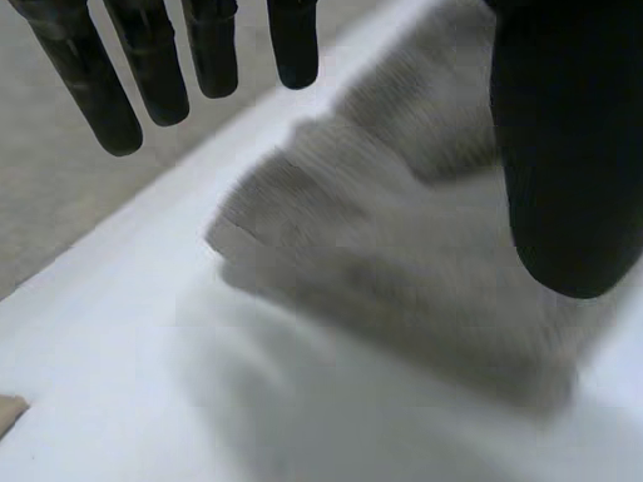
Q: Range to the surface at (26, 273)? Use m. Number only.
A: 0.572
Q: The surface at (346, 368) is further than the surface at (199, 33) by how much? Use m. Number only.
A: 0.040
Q: Where along the depth axis is the surface at (517, 406), counting from the camera? Use m. Number only.
A: 0.155
